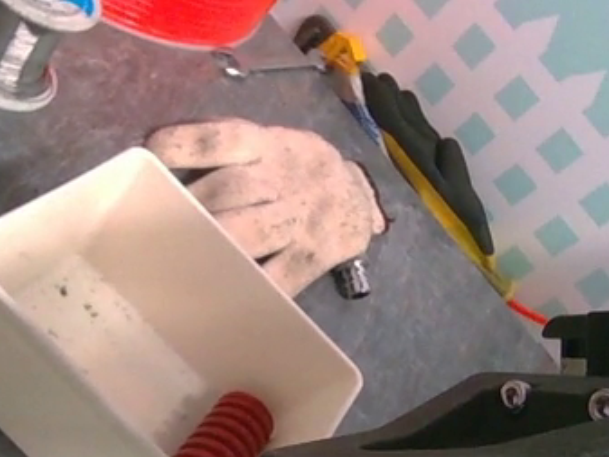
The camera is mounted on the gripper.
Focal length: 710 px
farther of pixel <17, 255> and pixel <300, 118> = pixel <300, 118>
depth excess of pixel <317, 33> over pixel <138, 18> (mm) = 209
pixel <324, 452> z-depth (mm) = 104
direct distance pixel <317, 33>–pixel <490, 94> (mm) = 178
